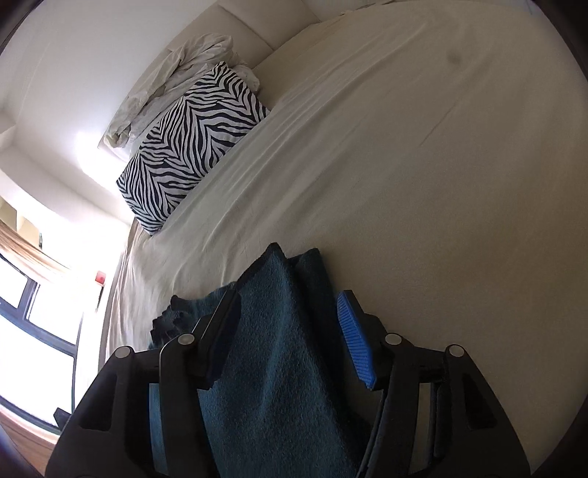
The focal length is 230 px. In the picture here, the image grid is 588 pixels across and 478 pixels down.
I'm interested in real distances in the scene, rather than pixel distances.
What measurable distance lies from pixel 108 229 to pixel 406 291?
268.1cm

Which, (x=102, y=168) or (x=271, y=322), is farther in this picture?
(x=102, y=168)

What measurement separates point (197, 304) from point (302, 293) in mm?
184

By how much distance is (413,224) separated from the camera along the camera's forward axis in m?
0.148

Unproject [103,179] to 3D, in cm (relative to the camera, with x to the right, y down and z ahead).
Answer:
(-175.6, -56.3, 157.8)

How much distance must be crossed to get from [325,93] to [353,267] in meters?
0.333

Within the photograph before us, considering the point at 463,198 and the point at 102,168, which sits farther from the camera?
the point at 102,168

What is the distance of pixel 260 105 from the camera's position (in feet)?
1.730

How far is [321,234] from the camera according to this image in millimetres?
209

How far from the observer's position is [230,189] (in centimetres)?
41.6

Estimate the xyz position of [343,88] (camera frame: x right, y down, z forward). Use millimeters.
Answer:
(94, -250, 311)

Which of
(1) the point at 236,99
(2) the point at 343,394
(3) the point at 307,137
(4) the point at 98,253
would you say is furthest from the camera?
(4) the point at 98,253

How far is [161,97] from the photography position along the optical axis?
0.658 meters

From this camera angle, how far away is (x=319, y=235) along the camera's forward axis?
209 mm

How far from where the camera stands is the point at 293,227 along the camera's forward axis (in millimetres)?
241

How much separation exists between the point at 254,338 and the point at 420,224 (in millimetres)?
169

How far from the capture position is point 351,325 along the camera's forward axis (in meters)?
0.092
